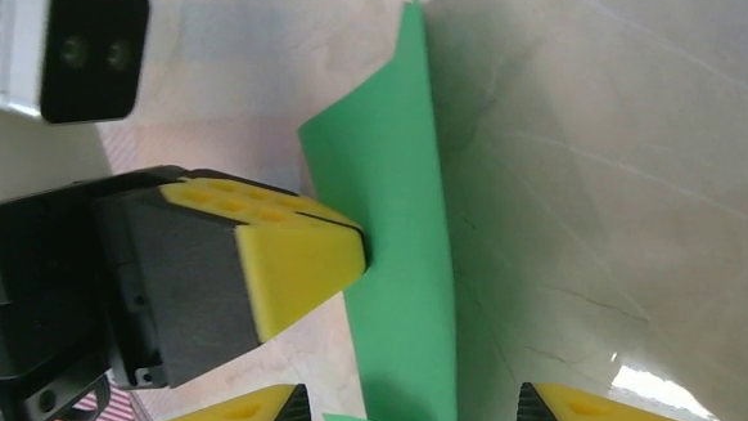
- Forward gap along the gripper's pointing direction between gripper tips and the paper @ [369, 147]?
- 7.7 cm
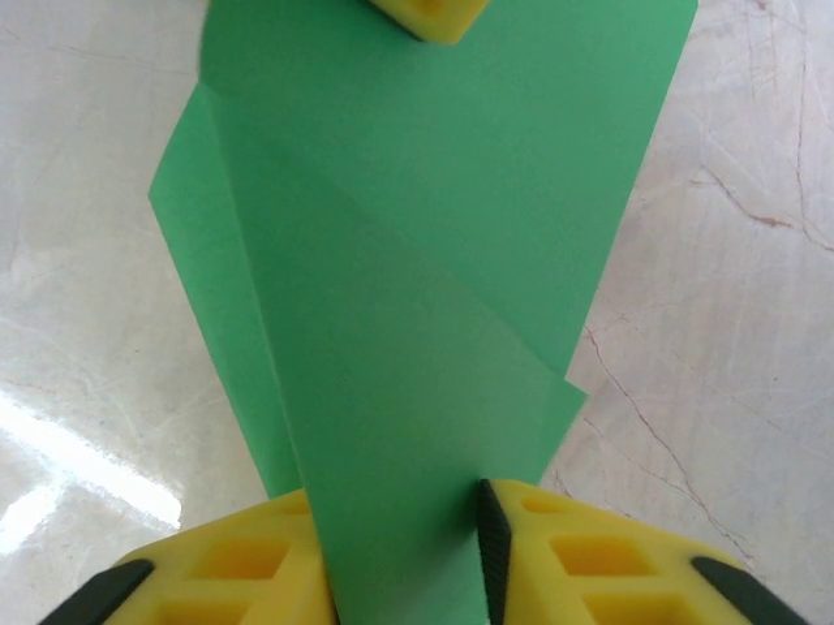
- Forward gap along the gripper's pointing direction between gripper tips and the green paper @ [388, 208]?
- 3.2 cm
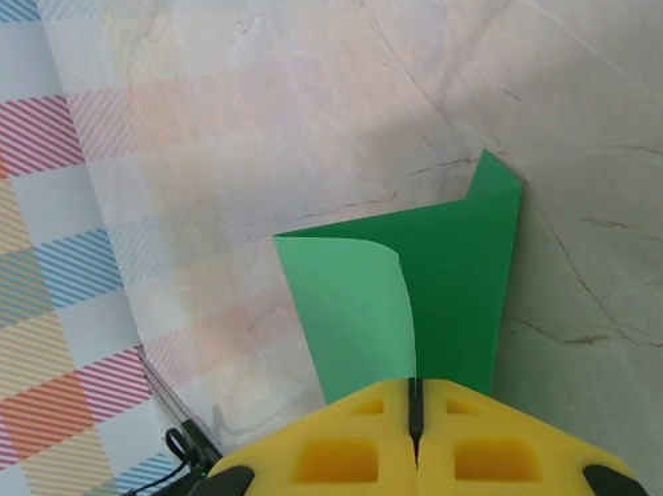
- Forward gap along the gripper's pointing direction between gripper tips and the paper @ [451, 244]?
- 3.5 cm
